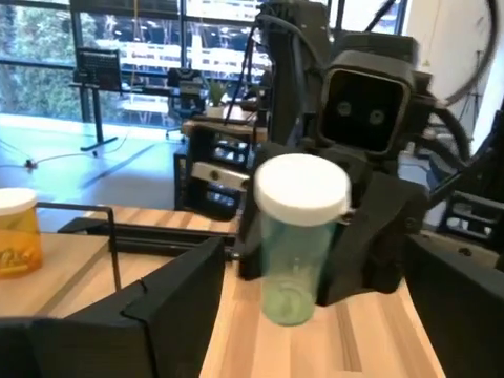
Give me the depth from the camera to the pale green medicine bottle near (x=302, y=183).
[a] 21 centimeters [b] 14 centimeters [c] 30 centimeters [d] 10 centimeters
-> [d] 10 centimeters
